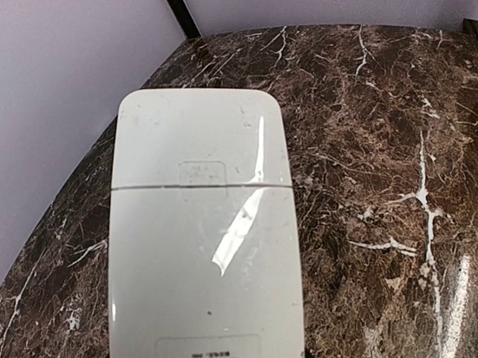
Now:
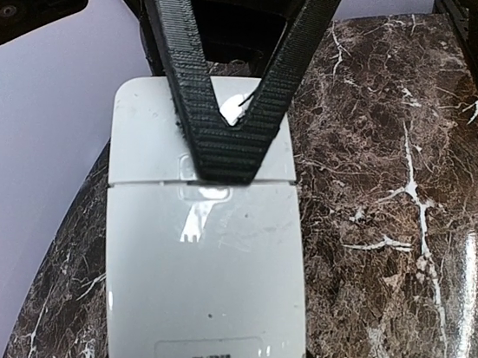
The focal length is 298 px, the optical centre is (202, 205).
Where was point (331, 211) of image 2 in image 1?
[340, 206]
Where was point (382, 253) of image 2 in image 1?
[386, 254]
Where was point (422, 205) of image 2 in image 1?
[431, 213]
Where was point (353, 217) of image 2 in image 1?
[361, 215]
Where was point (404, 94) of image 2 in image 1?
[424, 104]
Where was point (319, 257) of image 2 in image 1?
[323, 250]
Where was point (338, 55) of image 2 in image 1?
[362, 58]
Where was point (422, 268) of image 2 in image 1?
[425, 274]
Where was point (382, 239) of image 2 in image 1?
[388, 241]
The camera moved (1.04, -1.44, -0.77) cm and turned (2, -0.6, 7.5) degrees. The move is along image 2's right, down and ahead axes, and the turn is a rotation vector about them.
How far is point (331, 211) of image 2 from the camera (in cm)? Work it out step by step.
Same point in image 1: (340, 206)
Lens distortion: too large to triangulate
Depth ~ 30.1 cm
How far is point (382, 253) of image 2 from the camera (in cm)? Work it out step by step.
Same point in image 1: (386, 254)
Lens distortion: too large to triangulate
Depth ~ 24.9 cm
